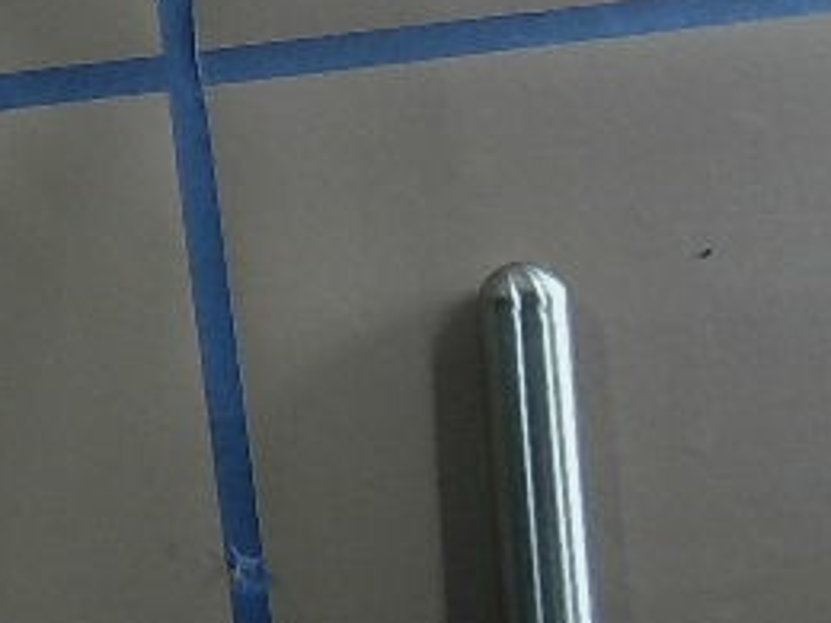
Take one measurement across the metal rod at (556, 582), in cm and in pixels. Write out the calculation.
Physical size: about 2.1 cm
Edge pixels: (505, 587), (588, 580)
Size in the image = sqrt((588 - 505)^2 + (587 - 580)^2) = 83 px
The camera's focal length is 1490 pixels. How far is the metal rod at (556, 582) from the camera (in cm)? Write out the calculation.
Depth = focal length * physical size / size in the image = 1490 * 2.1 / 83 = 37.7 cm
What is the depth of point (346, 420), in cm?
39.7
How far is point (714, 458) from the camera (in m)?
0.402
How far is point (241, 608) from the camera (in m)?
0.391
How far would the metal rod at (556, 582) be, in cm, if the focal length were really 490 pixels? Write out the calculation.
Depth = focal length * physical size / size in the image = 490 * 2.1 / 83 = 12.4 cm
